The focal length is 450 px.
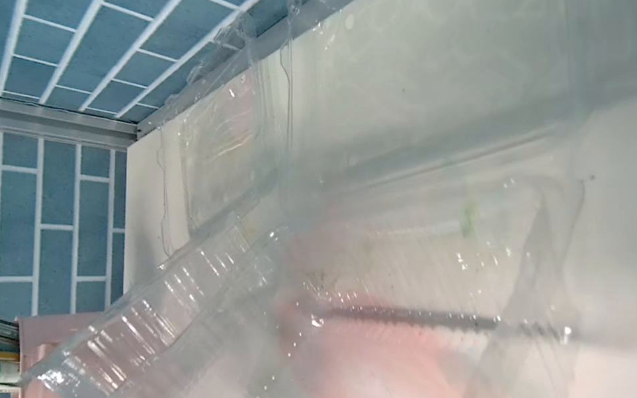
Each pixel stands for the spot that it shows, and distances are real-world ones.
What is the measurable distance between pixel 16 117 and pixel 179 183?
10.44 inches

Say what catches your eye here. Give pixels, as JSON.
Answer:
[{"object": "empty container", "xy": [268, 378]}]

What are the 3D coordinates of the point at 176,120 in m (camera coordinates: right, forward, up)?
(-0.138, 0.469, 0.070)

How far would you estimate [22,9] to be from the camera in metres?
0.37

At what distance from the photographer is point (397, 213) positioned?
21.6 cm

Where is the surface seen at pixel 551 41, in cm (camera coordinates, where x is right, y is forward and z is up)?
(8.7, 16.3, 5.4)

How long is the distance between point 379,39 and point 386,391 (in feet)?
0.55

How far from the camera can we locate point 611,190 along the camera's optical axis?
13.9cm

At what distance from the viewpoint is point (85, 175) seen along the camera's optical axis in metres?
0.64

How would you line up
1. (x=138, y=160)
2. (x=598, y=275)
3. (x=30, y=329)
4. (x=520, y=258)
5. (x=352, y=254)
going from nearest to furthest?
(x=598, y=275)
(x=520, y=258)
(x=352, y=254)
(x=30, y=329)
(x=138, y=160)

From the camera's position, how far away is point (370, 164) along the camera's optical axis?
23.5 cm

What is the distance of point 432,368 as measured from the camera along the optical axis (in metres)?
0.19

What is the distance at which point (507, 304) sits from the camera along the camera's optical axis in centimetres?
16.3

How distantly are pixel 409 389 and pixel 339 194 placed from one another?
0.343ft

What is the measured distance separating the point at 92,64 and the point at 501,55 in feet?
1.34

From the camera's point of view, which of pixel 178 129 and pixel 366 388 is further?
pixel 178 129

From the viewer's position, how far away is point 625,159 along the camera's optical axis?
0.449ft

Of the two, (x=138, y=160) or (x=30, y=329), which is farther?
(x=138, y=160)
